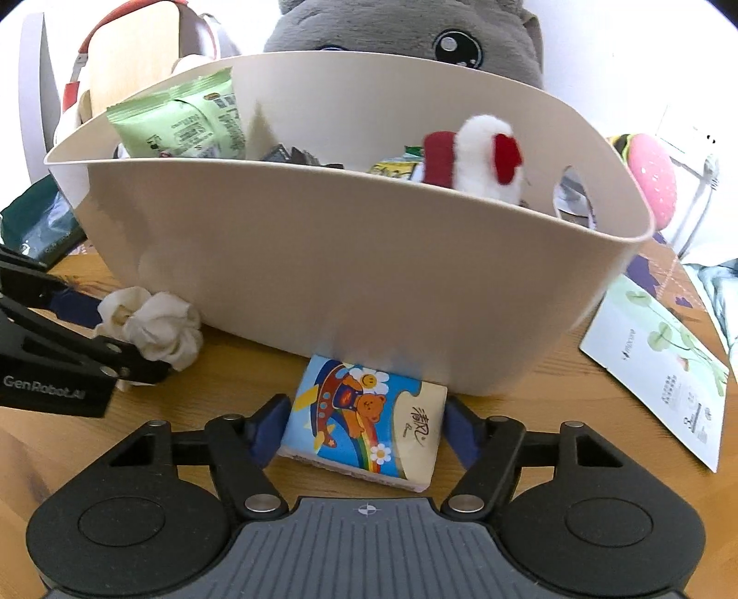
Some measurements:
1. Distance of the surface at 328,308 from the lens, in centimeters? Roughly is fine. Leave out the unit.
12
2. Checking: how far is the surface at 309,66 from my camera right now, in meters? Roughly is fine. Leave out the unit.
0.21
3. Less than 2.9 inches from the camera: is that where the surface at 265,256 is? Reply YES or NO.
NO
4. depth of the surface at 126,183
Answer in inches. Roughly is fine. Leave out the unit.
4
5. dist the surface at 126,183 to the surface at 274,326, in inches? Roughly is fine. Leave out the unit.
3
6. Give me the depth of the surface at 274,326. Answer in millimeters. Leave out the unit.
148
